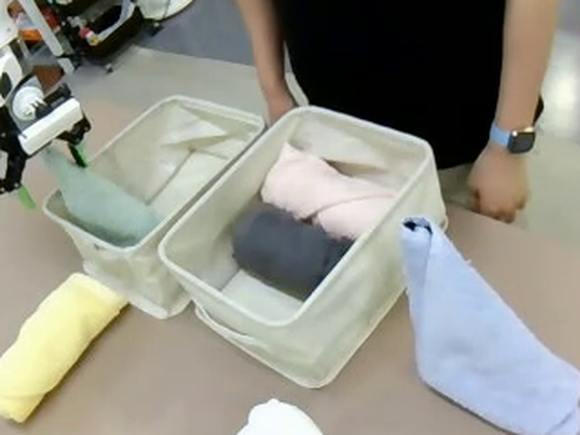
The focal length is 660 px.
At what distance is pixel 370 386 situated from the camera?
703 millimetres

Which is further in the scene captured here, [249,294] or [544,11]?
[249,294]

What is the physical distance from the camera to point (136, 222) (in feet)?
2.872

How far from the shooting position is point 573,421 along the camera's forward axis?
22.84 inches

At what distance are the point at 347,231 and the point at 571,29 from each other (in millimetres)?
2135

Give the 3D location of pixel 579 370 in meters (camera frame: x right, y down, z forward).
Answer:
(0.295, 0.150, 0.614)

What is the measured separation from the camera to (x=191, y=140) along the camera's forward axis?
1.035m

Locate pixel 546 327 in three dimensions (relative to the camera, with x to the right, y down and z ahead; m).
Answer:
(0.285, 0.117, 0.687)

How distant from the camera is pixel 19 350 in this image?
797 mm

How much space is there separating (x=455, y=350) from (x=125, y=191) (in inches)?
19.94

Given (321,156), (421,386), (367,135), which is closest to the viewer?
(421,386)

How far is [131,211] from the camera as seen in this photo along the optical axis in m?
0.879

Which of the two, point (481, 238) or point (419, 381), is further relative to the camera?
point (481, 238)

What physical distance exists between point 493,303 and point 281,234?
0.283 m

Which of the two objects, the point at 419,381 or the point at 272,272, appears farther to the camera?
the point at 272,272

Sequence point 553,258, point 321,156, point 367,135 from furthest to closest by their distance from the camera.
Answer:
point 321,156 > point 367,135 > point 553,258

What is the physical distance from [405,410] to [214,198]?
1.101ft

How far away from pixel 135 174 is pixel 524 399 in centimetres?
66.3

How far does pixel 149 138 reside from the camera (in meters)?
1.009

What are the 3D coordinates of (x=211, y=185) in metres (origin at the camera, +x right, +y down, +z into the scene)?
(-0.098, -0.040, 0.823)

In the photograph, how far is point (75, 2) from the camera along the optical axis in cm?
306.5

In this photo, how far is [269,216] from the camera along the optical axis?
2.650 feet

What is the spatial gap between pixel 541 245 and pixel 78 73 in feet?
10.020
